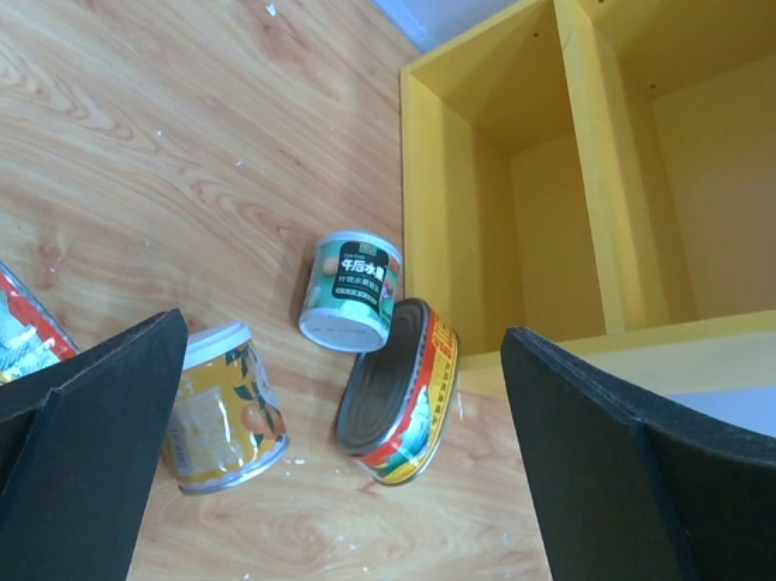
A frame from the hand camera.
| fingertips to the yellow can at (227, 436) along approach axis | 0.029 meters |
| end effector lateral offset to the yellow can at (227, 436) | Left: 0.059 meters |
